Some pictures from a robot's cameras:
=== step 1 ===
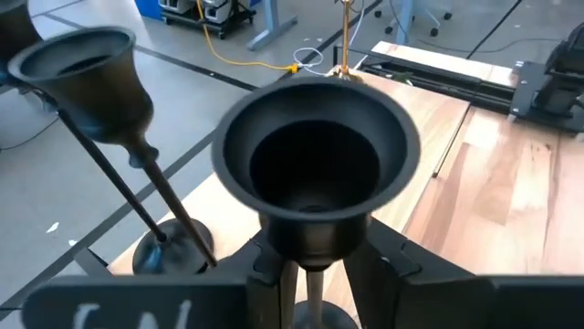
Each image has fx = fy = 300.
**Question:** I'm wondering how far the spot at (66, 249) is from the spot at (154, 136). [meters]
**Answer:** 0.83 metres or so.

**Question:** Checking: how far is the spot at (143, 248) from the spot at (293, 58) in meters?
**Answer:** Around 2.50 metres, point to point.

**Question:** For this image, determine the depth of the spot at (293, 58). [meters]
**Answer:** 2.54 metres.

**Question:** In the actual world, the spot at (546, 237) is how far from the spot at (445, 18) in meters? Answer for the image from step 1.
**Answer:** Estimated: 3.05 metres.

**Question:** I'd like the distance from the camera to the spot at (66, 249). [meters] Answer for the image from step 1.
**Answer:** Its depth is about 1.42 metres.

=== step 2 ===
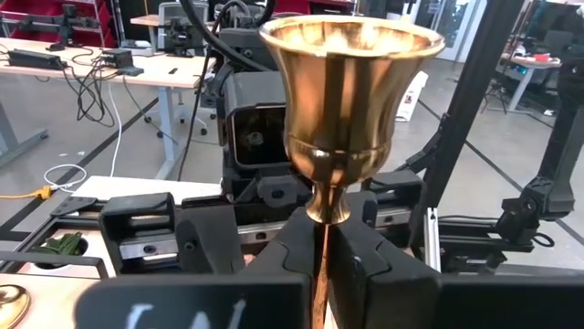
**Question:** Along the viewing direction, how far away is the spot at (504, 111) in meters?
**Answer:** Close to 4.48 metres.

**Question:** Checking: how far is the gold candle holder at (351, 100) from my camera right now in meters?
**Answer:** It's about 0.07 metres away.

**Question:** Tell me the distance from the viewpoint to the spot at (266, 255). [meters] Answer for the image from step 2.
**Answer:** 0.07 metres from the camera.

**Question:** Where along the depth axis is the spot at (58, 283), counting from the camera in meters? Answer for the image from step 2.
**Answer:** Approximately 0.32 metres.

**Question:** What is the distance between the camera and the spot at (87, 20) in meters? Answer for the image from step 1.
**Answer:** 3.34 metres.

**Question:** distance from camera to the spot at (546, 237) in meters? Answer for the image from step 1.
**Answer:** 0.40 metres or so.

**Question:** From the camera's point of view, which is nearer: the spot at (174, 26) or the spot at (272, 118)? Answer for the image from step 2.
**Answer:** The spot at (272, 118) is closer to the camera.

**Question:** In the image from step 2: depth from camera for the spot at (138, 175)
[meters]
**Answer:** 2.23 metres or so.

